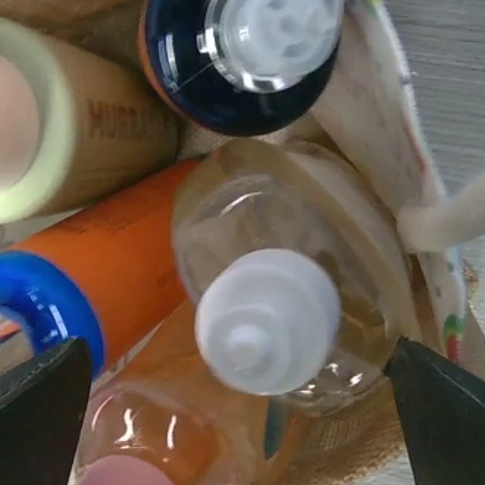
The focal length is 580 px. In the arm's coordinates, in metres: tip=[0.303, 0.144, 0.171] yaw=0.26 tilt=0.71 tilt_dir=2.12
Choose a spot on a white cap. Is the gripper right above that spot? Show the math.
White cap: pixel (266, 324)
Going straight down, the gripper lands at: (318, 256)
Error right in the image ~ 0.014 m (measured parallel to the ground, though from here the point appears left of the landing spot)
Error up in the image ~ 0.016 m (measured parallel to the ground, though from here the point appears below the landing spot)
Image right, in the arm's axes = (cos(yaw), sin(yaw)) = (cos(0.26), sin(0.26)) = (0.966, 0.257)
Image up, in the arm's axes = (-sin(yaw), cos(yaw)) = (-0.257, 0.966)
Move = error right * image right + error up * image up = 0.014 * (0.966, 0.257) + 0.016 * (-0.257, 0.966) = (0.009, 0.019) m
Target = tip + move = (0.303, 0.144) + (0.009, 0.019) = (0.312, 0.163) m
Distance to move = sqrt(0.009**2 + 0.019**2) = 0.021 m
Lined up (within 0.02 m)? 0.021 >= 0.02, so no
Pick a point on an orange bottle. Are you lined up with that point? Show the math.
Orange bottle: pixel (182, 456)
Going straight down, the gripper lands at: (318, 256)
Error right in the image ~ -0.012 m
Error up in the image ~ -0.026 m
Image right, in the arm's axes = (cos(yaw), sin(yaw)) = (cos(0.26), sin(0.26)) = (0.966, 0.257)
Image up, in the arm's axes = (-sin(yaw), cos(yaw)) = (-0.257, 0.966)
Move = error right * image right + error up * image up = -0.012 * (0.966, 0.257) + (-0.026) * (-0.257, 0.966) = (-0.005, -0.028) m
Target = tip + move = (0.303, 0.144) + (-0.005, -0.028) = (0.298, 0.116) m
Distance to move = sqrt((-0.005)**2 + (-0.028)**2) = 0.028 m
Lined up (within 0.02 m)? 0.028 >= 0.02, so no
